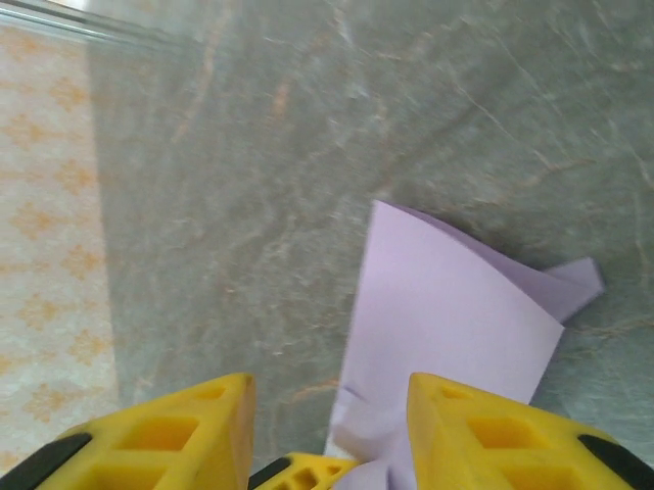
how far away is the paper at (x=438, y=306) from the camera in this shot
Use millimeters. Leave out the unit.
158

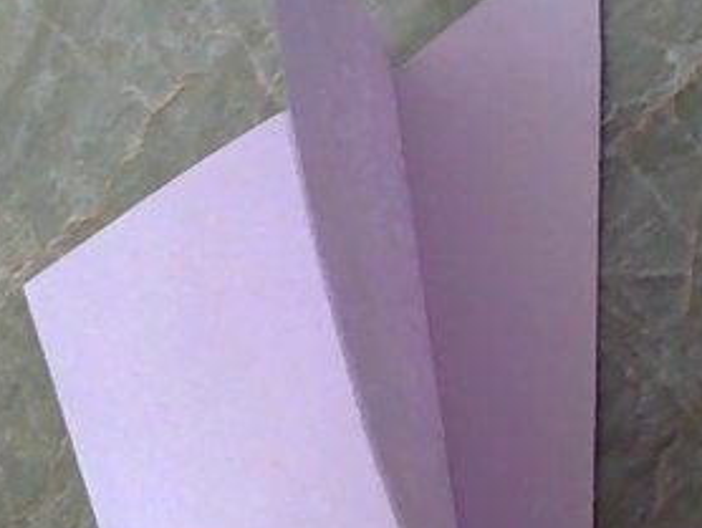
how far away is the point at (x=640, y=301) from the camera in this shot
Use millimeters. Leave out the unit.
96

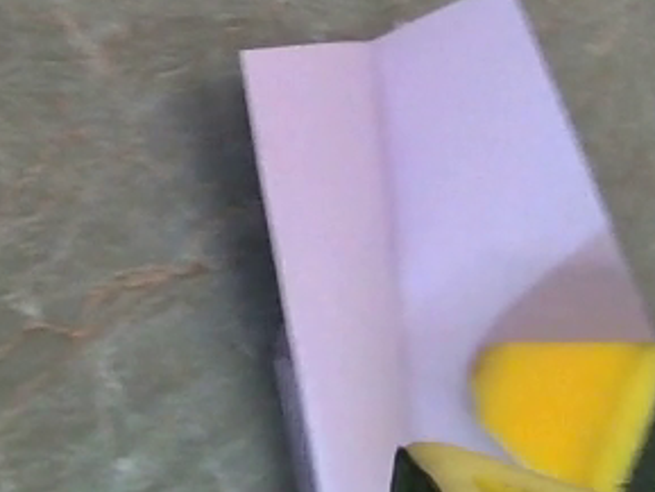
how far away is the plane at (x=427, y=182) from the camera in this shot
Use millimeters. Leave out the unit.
199

